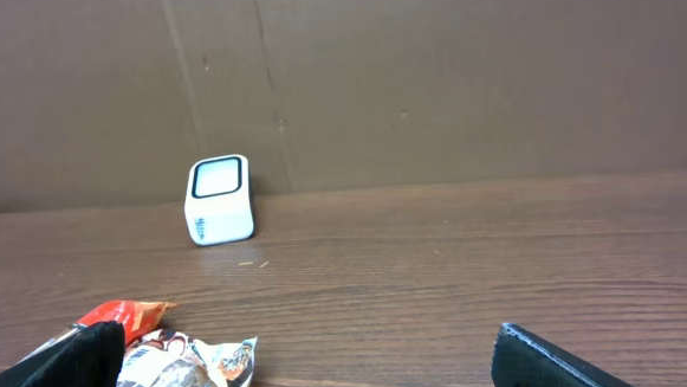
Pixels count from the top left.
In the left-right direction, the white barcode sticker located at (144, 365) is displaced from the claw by 12 cm left.
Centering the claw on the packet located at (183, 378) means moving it 9 cm left and 16 cm down.
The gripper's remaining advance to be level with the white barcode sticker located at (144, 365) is 14 cm.
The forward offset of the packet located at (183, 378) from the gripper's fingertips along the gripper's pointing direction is 13 cm.
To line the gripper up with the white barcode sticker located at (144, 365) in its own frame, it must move 16 cm down.
